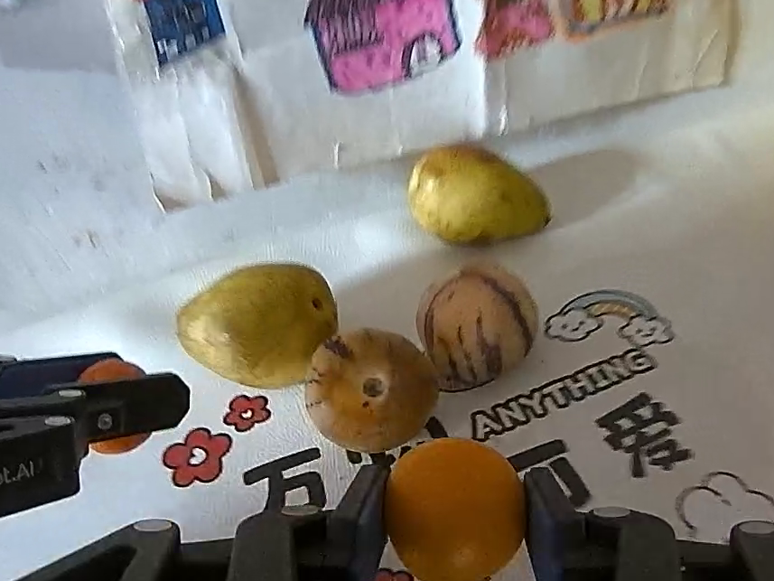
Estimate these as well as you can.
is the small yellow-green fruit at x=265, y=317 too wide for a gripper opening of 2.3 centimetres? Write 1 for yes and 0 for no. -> 1
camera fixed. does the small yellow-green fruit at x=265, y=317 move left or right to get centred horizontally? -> Right
